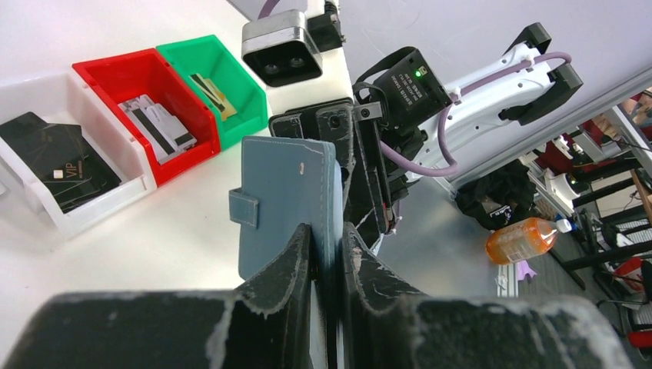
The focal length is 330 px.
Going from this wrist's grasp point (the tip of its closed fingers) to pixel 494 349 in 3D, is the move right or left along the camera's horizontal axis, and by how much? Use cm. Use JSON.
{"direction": "right", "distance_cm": 1.7}

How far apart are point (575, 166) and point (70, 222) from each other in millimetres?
1585

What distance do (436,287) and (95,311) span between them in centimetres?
77.6

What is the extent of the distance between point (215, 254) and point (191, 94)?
0.24 metres

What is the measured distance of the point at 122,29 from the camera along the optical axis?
578 mm

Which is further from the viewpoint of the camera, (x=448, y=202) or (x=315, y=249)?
(x=448, y=202)

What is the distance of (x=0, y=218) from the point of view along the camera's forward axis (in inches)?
14.63

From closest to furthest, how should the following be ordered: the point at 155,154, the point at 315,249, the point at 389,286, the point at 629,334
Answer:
the point at 389,286 < the point at 315,249 < the point at 155,154 < the point at 629,334

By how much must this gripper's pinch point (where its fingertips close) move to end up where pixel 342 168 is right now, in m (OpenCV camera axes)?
(0.009, -0.029, 0.058)

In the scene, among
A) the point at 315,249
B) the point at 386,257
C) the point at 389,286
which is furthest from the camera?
the point at 386,257

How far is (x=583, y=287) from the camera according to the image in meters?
3.32

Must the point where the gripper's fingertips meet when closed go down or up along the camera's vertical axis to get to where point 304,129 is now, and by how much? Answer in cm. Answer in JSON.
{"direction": "up", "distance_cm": 5.5}

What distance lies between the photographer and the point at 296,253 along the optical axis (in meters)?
0.10

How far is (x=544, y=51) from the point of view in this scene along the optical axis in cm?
39.8

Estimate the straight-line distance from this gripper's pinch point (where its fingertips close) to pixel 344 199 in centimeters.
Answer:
6.3

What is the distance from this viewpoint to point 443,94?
0.26 meters

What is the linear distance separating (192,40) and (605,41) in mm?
771

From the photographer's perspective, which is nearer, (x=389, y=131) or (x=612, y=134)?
(x=389, y=131)

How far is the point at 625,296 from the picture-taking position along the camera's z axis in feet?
11.90

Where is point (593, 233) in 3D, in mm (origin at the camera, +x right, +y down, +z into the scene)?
(3074, 560, 3859)

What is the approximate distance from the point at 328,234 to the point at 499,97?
33.5 cm

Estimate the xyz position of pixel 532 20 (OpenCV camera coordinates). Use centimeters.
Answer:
(40.1, -33.0, 65.6)

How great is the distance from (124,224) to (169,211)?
5.9 centimetres

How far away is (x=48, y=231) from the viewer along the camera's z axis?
1.278 ft

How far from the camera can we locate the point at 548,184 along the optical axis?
1370mm

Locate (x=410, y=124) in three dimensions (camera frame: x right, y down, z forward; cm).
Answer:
(6.7, -5.1, 27.7)

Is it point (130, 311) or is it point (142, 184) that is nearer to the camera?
point (130, 311)
